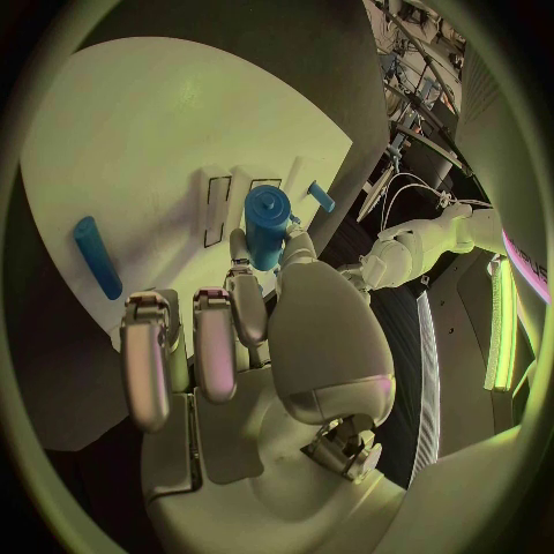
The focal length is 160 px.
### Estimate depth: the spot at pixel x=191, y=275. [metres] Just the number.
0.156

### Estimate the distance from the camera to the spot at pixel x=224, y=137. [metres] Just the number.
0.090

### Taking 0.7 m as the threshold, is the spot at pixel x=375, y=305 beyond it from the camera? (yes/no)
Yes

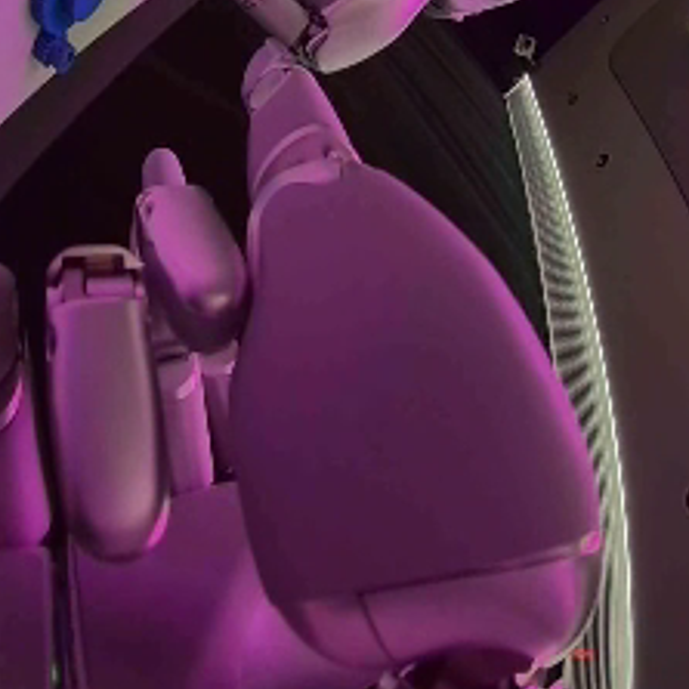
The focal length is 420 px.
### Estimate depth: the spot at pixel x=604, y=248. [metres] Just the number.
1.793

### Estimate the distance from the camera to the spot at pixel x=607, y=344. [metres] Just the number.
1.641

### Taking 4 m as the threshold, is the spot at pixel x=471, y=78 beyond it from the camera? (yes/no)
No

